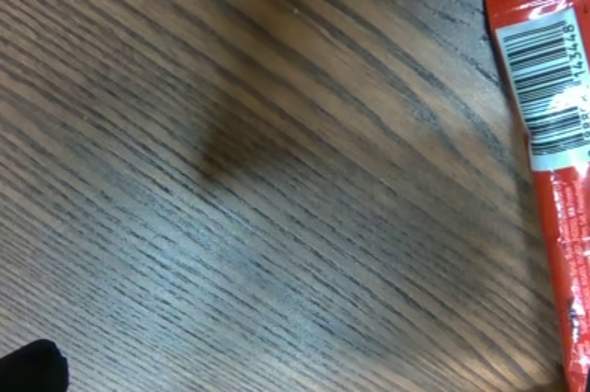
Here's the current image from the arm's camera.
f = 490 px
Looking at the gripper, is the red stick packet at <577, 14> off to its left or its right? Right, that's it.
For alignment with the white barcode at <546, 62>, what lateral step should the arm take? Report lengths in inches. About 1.9 inches to the right, I think.
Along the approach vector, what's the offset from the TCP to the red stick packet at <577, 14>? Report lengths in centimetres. 3.6 centimetres from the fingertips.
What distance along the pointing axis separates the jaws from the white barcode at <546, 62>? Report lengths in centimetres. 3.5 centimetres in the pointing direction.
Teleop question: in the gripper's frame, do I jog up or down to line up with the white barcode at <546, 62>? It's up.
